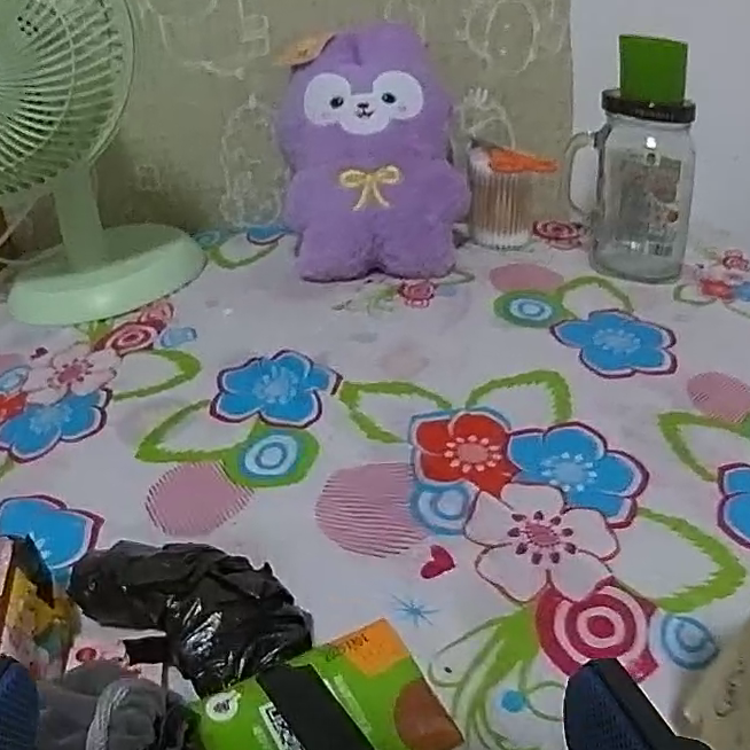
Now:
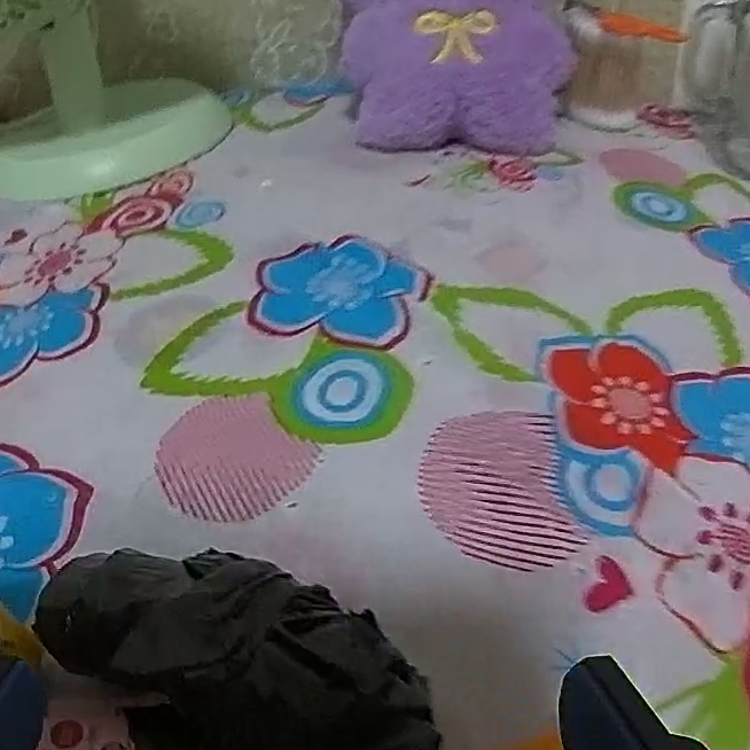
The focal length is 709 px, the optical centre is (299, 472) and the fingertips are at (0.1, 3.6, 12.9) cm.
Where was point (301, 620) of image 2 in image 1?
[226, 568]
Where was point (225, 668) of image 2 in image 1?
[181, 585]
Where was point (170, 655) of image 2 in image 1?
[150, 584]
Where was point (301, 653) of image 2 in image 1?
[226, 584]
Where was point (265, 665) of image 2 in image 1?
[205, 588]
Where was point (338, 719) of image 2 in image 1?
[247, 622]
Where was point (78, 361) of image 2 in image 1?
[91, 442]
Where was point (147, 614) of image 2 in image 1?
[138, 562]
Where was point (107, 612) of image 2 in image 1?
[115, 570]
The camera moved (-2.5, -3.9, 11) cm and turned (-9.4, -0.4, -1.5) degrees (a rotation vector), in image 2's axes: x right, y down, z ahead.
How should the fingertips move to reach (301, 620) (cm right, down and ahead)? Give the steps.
Same point in image 1: (226, 568)
Lens distortion: small
Corrected for the turn = (226, 568) rotated by (9.4, 0.4, 1.5) degrees = (231, 449)
Parallax in y = 449 − 620 = -171 px
Pixels from centre = 449 − 472 = -23 px
Depth = (focal length × move down − pixels from centre × move ahead) / parallax = (709 × (-3.9) − (-23) × 11) / (-171) = (-2765.1 − (-253)) / (-171) = -2512.1 / (-171) = 14.7 cm
Right of the camera = (x − centre x) × depth / focal length = (301 − 299) × 14.7 / 709 = 0.0 cm
Down from the camera = (y − centre y) × depth / focal length = (620 − 472) × 14.7 / 709 = 3.1 cm
From the fingertips = (right, down, depth) − fingertips = (0.0, 3.1, 14.7) − (0.1, 3.6, 12.9) = (-0.1, -0.5, 1.8) cm
Between the fingers? no
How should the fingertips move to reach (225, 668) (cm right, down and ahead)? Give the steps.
Same point in image 1: (181, 585)
Lens distortion: small
Corrected for the turn = (181, 585) rotated by (9.4, 0.4, 1.5) degrees = (186, 465)
Parallax in y = 465 − 668 = -203 px
Pixels from centre = 465 − 472 = -7 px
Depth = (focal length × move down − pixels from centre × move ahead) / parallax = (709 × (-3.9) − (-7) × 11) / (-203) = (-2765.1 − (-77)) / (-203) = -2688.1 / (-203) = 13.2 cm
Right of the camera = (x − centre x) × depth / focal length = (225 − 299) × 13.2 / 709 = -1.4 cm
Down from the camera = (y − centre y) × depth / focal length = (668 − 472) × 13.2 / 709 = 3.6 cm
From the fingertips = (right, down, depth) − fingertips = (-1.4, 3.6, 13.2) − (0.1, 3.6, 12.9) = (-1.5, 0.0, 0.3) cm
Between the fingers? yes
